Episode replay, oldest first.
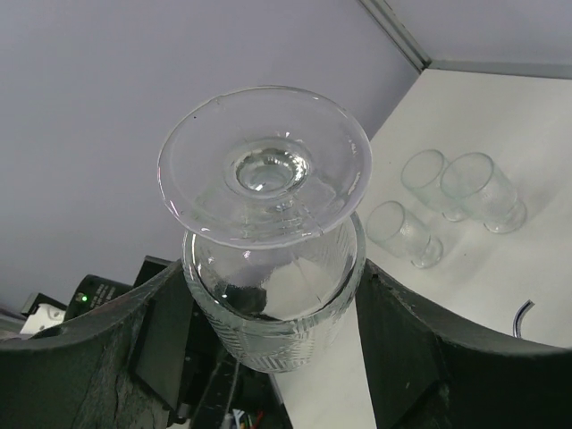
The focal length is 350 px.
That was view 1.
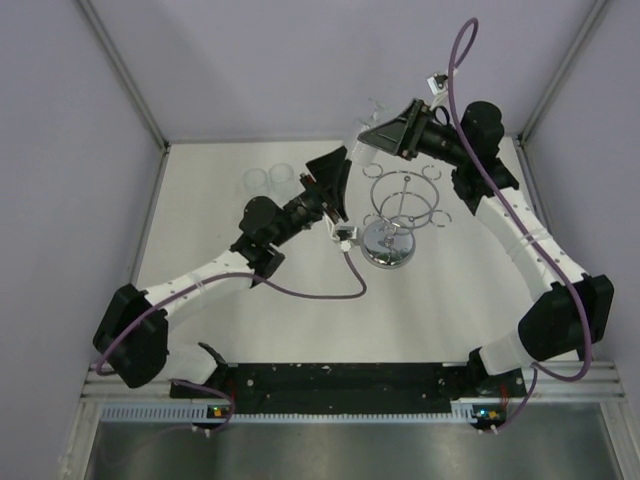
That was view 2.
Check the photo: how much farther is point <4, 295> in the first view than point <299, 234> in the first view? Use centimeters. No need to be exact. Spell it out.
sixty-seven centimetres

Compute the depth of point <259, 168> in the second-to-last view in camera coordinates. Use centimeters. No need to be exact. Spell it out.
ten centimetres

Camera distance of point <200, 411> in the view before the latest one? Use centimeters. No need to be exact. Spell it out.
twenty-three centimetres

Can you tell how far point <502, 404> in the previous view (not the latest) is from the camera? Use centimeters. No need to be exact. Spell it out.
five centimetres

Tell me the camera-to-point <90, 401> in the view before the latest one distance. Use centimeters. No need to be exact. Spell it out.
six centimetres

